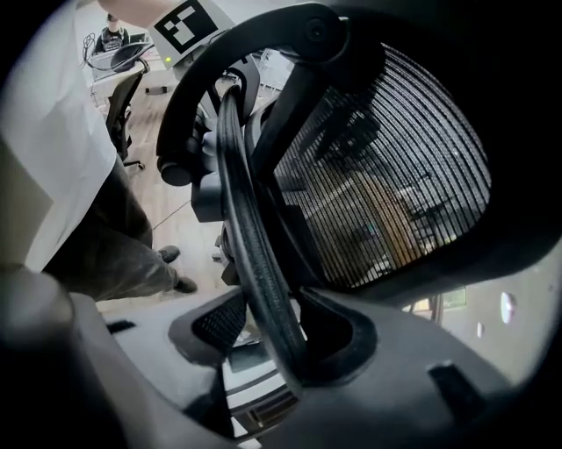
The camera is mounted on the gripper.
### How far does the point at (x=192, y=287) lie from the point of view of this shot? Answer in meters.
0.754 m

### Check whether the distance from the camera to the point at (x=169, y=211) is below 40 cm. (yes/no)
No

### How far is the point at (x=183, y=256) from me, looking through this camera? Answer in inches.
31.9 in

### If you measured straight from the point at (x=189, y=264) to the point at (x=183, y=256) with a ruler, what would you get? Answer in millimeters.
69 mm

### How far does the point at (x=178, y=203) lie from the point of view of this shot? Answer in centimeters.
91.5 cm

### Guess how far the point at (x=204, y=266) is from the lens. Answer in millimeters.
851 mm

